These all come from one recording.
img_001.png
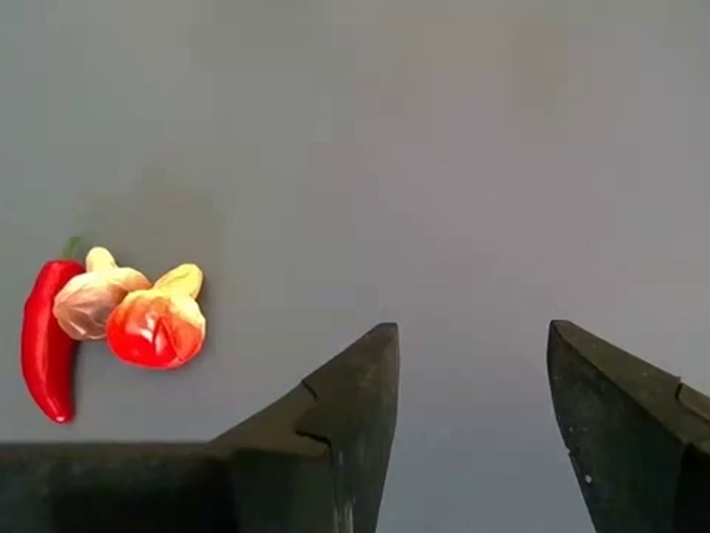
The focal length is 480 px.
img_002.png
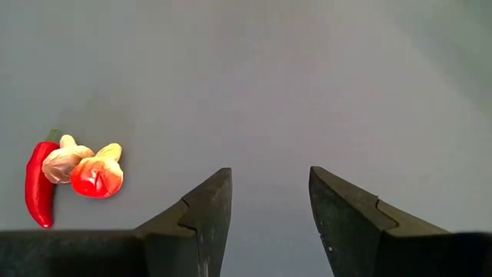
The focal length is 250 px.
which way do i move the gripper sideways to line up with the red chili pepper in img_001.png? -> left
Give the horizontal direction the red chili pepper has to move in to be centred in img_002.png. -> right
